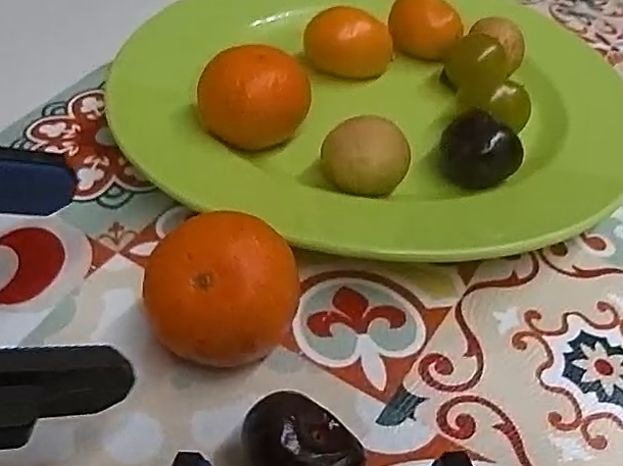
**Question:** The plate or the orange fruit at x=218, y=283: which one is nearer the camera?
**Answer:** the orange fruit

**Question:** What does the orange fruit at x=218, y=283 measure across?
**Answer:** approx. 3.9 cm

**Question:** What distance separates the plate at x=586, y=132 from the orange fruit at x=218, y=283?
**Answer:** approx. 16.2 cm

